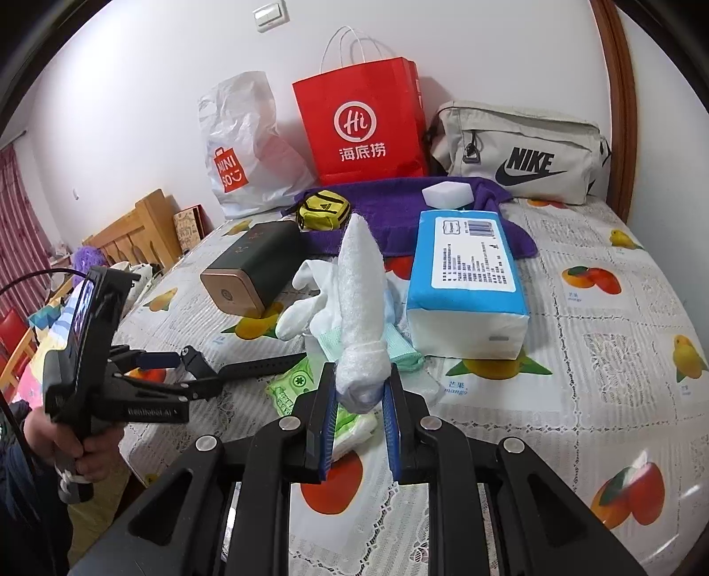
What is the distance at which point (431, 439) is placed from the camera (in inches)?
2.73

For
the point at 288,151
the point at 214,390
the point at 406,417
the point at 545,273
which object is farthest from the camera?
the point at 288,151

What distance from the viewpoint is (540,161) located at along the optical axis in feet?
1.17

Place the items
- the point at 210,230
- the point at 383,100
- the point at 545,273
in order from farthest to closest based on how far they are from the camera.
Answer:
the point at 210,230
the point at 383,100
the point at 545,273

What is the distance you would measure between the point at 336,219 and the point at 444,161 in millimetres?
255

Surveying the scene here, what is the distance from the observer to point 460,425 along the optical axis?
164mm

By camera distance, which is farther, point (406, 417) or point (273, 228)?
point (273, 228)

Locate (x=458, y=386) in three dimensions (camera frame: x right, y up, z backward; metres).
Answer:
(0.073, -0.063, -0.187)

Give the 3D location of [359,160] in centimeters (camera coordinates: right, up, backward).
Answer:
(-0.1, 28.0, -49.1)

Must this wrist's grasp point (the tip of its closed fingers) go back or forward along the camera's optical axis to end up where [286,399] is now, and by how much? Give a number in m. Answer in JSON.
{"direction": "forward", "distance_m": 0.048}

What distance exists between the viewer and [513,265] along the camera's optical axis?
19.6cm

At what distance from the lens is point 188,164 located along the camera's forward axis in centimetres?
72.3

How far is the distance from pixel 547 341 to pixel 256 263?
0.975 ft

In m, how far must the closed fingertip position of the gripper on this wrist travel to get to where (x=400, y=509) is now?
0.09

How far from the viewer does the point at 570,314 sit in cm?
20.8

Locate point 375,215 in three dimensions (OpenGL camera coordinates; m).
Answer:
(0.024, 0.142, -0.433)

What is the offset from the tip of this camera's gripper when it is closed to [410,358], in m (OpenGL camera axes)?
(0.037, -0.007, -0.071)

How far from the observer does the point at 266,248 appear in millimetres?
295

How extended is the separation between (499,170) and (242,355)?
0.48 metres

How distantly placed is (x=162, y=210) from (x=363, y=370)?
1.11 meters

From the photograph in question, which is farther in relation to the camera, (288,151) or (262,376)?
(288,151)

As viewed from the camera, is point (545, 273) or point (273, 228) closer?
point (545, 273)

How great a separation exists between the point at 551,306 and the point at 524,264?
0.244 ft

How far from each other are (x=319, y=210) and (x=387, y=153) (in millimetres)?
186

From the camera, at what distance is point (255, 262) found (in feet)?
0.91

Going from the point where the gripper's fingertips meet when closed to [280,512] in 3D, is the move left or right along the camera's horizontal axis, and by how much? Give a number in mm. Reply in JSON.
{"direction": "left", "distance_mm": 18}

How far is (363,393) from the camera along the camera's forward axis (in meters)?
0.10
